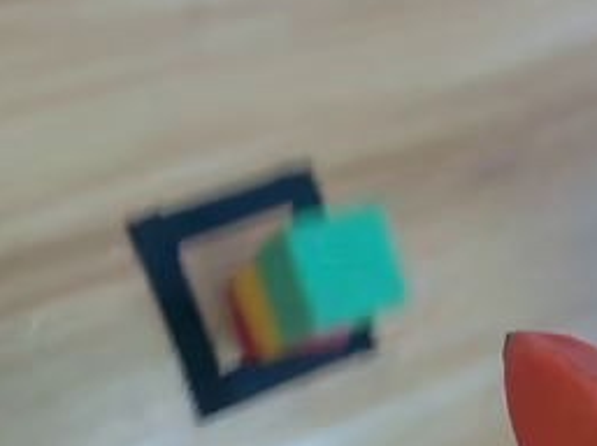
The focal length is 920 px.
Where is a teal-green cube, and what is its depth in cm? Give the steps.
Location: (333, 270)
Endpoints: (265, 289), (396, 248)
Apparent size = sqrt((396 - 265)^2 + (289 - 248)^2) = 137 px
True size ≈ 5.6 cm
Distance = focal length * true size / apparent size = 920 * 5.6 / 137 = 37.6 cm
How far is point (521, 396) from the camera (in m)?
0.134
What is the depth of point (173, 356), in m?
0.436
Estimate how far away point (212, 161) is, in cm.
45.7
